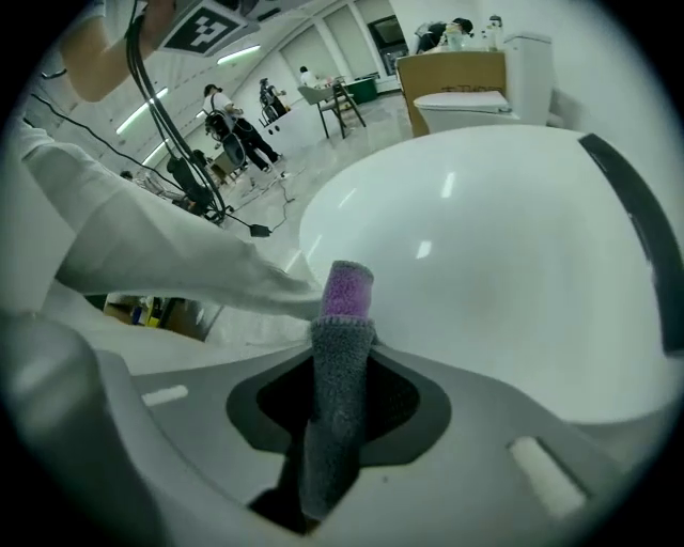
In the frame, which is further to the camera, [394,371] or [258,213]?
[258,213]

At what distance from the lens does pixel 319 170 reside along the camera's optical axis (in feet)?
4.695

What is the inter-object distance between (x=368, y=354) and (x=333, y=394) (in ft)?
0.097

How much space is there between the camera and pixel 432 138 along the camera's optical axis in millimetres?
223

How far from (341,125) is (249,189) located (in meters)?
1.549

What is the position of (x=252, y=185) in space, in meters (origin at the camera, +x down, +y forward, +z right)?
(-1.202, 2.116, -1.334)

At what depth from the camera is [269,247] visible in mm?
1081

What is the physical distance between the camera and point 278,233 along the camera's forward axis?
1.122 m

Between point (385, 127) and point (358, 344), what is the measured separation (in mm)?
2220

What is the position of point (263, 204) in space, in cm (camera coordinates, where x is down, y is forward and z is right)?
(-63.2, 153.7, -81.3)

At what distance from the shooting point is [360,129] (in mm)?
1728

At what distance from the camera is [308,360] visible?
79 millimetres

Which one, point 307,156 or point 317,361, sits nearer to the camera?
point 317,361

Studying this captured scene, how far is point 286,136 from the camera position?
2.133 meters

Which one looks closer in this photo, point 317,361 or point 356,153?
point 317,361

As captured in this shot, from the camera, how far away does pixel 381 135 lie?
141.0cm

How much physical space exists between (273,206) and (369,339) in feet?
5.213

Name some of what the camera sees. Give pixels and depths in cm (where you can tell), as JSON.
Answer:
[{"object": "toilet lid", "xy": [502, 258]}, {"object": "cloth", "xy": [340, 375], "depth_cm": 7.6}]
